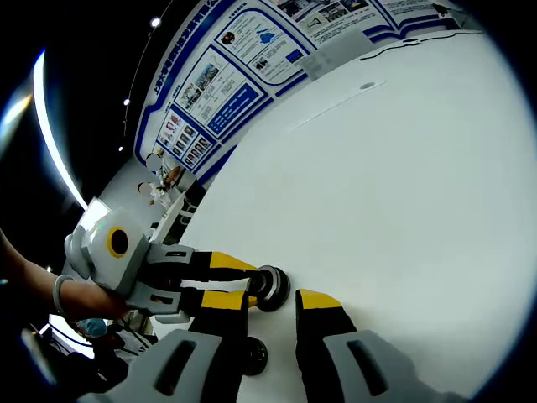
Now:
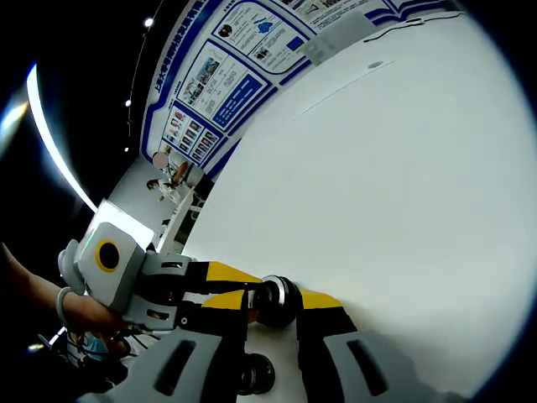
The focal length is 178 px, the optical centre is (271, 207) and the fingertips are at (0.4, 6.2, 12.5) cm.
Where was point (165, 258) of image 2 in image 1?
[169, 247]
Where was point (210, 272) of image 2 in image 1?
[212, 260]
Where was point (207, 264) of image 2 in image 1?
[210, 254]
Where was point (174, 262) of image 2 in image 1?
[178, 251]
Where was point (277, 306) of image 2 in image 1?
[270, 292]
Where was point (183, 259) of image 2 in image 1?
[187, 249]
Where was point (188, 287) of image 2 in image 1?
[191, 275]
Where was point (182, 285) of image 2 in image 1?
[186, 273]
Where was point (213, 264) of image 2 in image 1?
[216, 254]
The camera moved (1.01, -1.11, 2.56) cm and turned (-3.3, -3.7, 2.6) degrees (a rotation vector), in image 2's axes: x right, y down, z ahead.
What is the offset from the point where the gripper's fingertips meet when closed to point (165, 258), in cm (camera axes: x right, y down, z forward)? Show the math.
Match in image 1: (169, 247)
Lens distortion: too large to triangulate
Depth ≈ 15.3 cm
Right of the camera ≈ -10.8 cm
Down from the camera ≈ 5.2 cm
From the fingertips = (right, down, depth) − fingertips = (-10.8, 5.2, 15.3) − (0.4, 6.2, 12.5) = (-11.2, -1.0, 2.8) cm
If I closed now, would that point be between the fingertips? no
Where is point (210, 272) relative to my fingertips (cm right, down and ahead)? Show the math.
Match in image 1: (212, 260)
Lens distortion: too large to triangulate
Depth ≈ 13.7 cm
Right of the camera ≈ -5.2 cm
Down from the camera ≈ 5.5 cm
From the fingertips = (right, down, depth) − fingertips = (-5.2, 5.5, 13.7) − (0.4, 6.2, 12.5) = (-5.6, -0.7, 1.2) cm
If I closed now, would that point be between the fingertips? no
